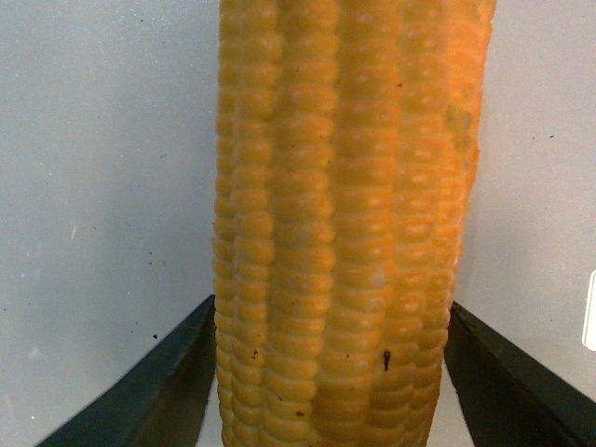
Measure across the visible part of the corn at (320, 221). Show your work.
Actual span ≈ 4.4 cm
Edges: (215, 219), (462, 226)
Span in the image = √((462 - 215)² + (226 - 219)²) = 247 px
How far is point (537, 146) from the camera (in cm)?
10.3
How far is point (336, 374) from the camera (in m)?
0.06
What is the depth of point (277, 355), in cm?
6.0
